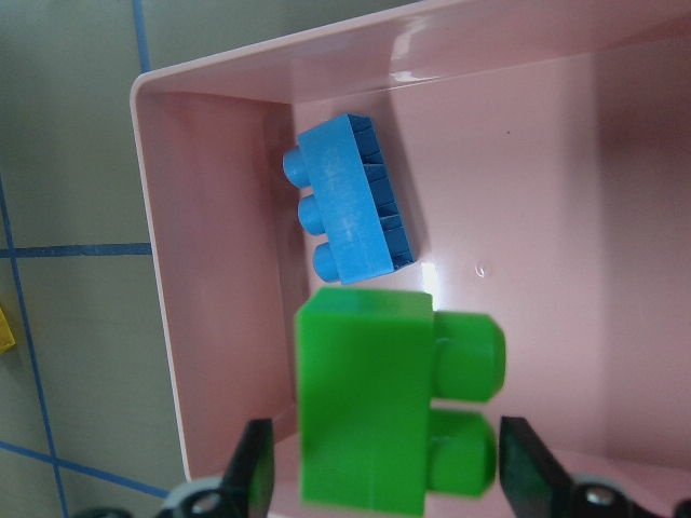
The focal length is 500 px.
> If the goal is to get the yellow block @ <5, 335> nearer the photo's vertical midline, should I tap its left or right side?
left
> Stretching a string straight from the camera to each, which of the yellow block @ <5, 335> or the blue block @ <337, 159> needs more string?
the yellow block
> Discarding the one that sits lower in the picture, which of the green block @ <373, 345> or the blue block @ <337, 159> is kept?
the blue block
> If you read the image row by row starting at the top edge, which of the yellow block @ <5, 335> or the blue block @ <337, 159> comes up first?
the blue block
> If you were moving the yellow block @ <5, 335> instead, would you move it left or right, as the camera sees it, to put it dead centre?
right
